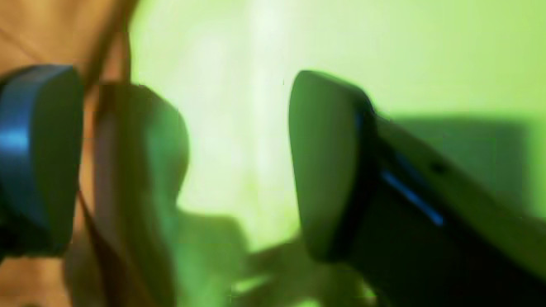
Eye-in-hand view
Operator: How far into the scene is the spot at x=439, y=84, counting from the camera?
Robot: 158 millimeters
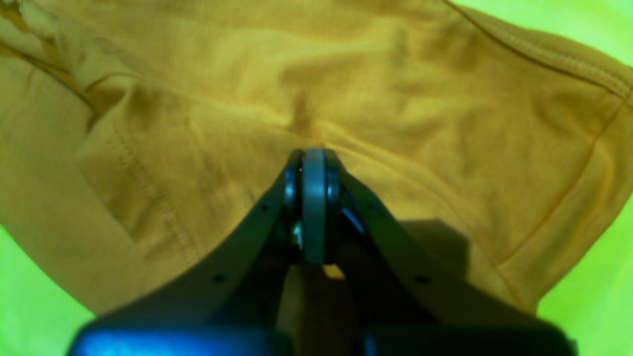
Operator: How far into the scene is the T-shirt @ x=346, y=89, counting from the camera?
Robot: 125 millimeters
